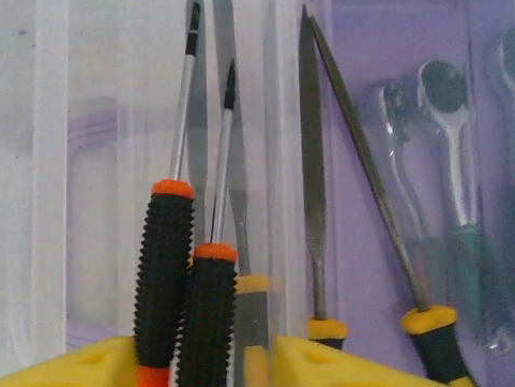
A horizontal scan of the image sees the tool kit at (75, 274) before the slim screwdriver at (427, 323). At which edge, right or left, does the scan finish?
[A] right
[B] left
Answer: A
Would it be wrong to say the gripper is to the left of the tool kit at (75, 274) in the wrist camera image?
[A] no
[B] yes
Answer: B
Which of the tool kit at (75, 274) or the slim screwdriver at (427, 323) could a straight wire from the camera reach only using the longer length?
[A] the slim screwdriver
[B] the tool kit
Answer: B
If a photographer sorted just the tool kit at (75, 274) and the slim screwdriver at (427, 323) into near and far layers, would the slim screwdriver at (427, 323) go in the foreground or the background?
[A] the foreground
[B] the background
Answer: A
